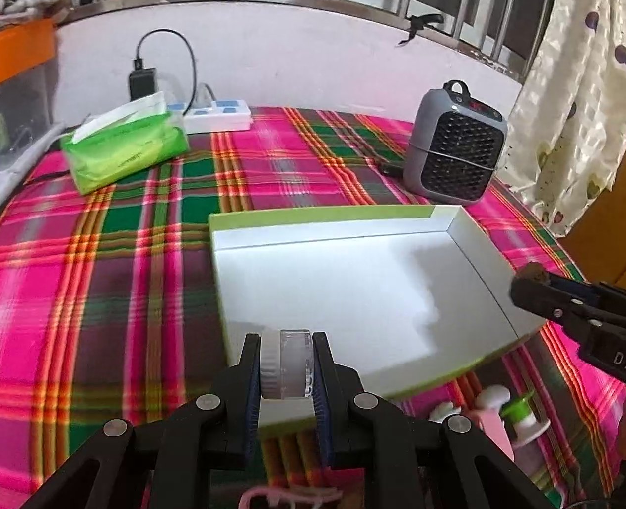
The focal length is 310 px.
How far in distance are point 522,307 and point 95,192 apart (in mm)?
379

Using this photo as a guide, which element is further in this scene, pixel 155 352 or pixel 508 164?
pixel 508 164

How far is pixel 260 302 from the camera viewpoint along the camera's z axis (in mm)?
201

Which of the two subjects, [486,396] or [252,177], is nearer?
[486,396]

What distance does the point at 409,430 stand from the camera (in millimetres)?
65

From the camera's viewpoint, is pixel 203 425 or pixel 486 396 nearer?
pixel 203 425

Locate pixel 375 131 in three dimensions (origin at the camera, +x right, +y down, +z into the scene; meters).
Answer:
(0.112, -0.213, 0.496)

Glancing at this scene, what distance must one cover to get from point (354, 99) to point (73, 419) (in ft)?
2.076

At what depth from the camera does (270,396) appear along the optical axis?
10.2 cm

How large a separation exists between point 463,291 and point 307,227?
14.8 centimetres

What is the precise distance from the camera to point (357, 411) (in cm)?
7.2

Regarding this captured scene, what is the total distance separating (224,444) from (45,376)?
6.36 inches

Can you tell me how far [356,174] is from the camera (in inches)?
14.13

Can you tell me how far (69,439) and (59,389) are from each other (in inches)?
1.30

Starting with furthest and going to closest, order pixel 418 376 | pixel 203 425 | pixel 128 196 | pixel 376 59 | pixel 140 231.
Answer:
pixel 376 59 → pixel 128 196 → pixel 140 231 → pixel 418 376 → pixel 203 425

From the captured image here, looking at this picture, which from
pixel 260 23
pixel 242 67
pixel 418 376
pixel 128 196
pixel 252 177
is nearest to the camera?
pixel 418 376

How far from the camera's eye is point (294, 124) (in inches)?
17.63

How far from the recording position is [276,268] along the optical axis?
0.224 m

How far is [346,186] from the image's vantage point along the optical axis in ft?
1.087

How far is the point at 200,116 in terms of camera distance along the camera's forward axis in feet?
1.197

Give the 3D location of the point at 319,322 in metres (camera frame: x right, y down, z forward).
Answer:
(0.005, 0.045, 0.200)

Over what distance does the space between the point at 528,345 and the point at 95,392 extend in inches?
13.25

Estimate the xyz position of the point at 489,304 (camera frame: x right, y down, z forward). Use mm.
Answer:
(161, 43, 242)
